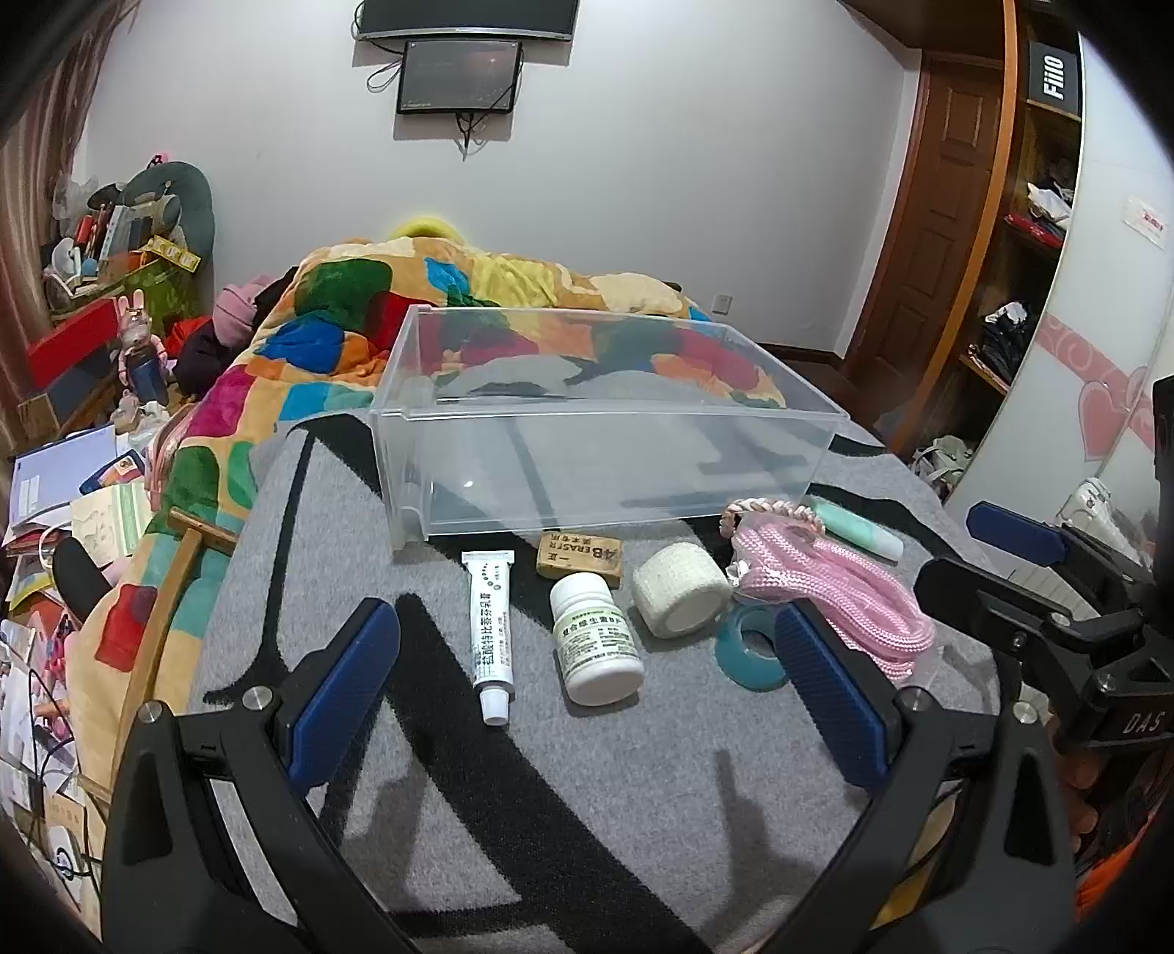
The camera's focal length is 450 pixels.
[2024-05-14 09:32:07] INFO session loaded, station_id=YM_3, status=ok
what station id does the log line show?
YM_3
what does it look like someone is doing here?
it looks like grippers are about to pick up small items on the bed, maybe to put them in the clear bin.
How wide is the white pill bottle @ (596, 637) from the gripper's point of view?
29mm
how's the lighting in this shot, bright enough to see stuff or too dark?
it's bright enough to see things clearly, with soft indoor light and dark corners at the edge of the lens.
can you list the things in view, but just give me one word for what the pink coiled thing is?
rope
